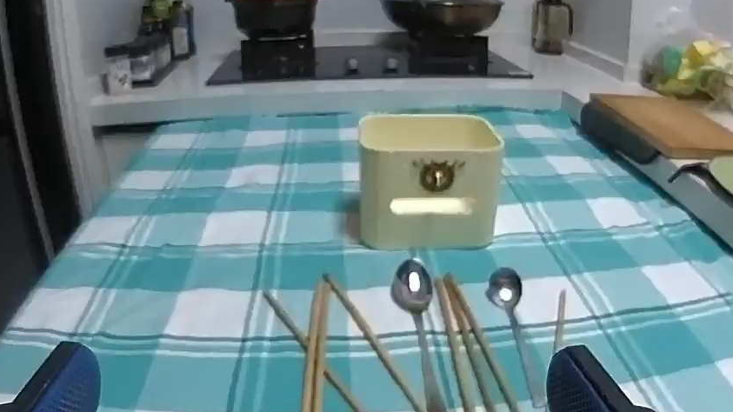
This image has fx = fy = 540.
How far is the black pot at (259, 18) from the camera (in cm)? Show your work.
Real span ~ 19.4 cm
Opposite edges: (235, 18), (314, 15)
Span in the image = sqrt((314 - 235)**2 + (18 - 15)**2) = 79 px
Depth = focal length * real span / span in the image = 540 * 19.4 / 79 = 132.6 cm
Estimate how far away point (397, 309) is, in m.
0.511
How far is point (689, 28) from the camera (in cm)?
98.5
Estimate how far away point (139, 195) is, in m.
0.772
